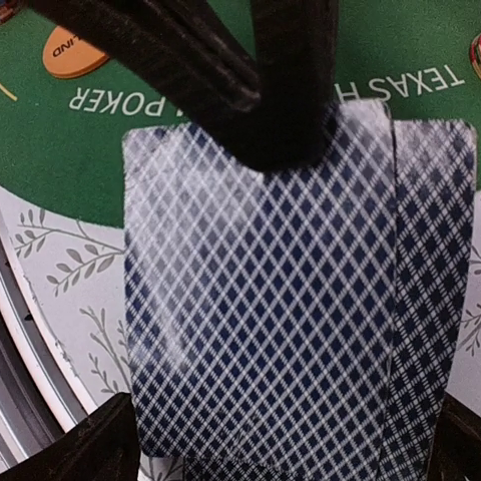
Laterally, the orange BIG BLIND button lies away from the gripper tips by 9 centimetres to the left.
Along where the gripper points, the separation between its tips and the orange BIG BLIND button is 8 centimetres.
